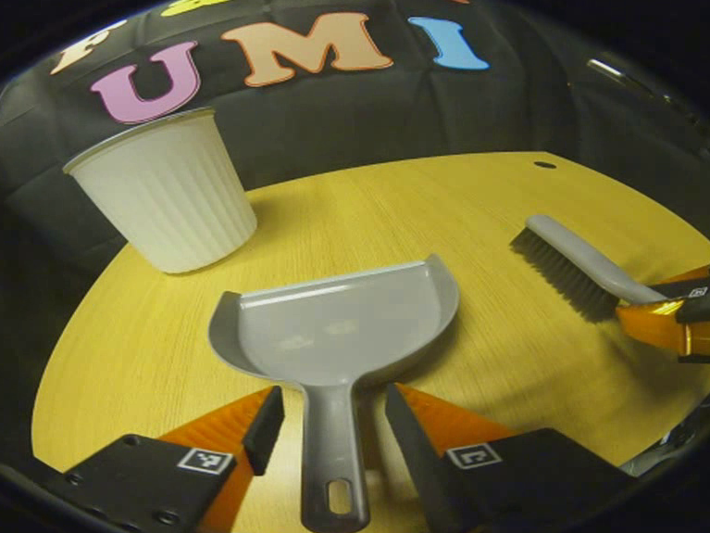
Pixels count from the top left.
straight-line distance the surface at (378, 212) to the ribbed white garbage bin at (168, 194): 252 mm.
